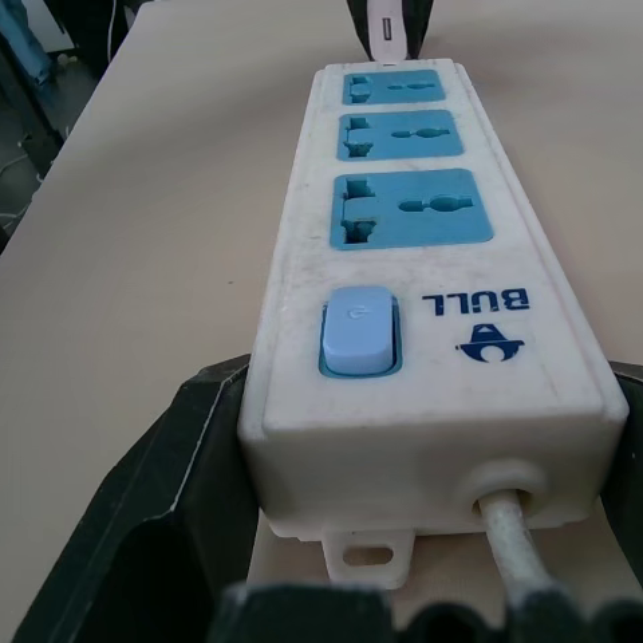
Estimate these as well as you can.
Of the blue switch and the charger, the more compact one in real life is the blue switch.
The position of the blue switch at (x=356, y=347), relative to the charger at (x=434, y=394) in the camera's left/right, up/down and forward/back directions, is 0.011 m left, 0.006 m up and 0.003 m forward.
